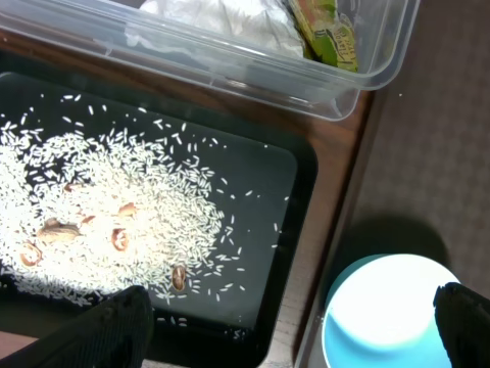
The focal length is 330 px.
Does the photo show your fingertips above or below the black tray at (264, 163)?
below
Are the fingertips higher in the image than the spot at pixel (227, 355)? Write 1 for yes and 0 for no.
1
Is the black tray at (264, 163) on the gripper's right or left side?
left
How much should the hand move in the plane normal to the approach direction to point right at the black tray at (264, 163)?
2.2cm left, 3.5cm down
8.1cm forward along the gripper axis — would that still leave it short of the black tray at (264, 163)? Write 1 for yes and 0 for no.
1
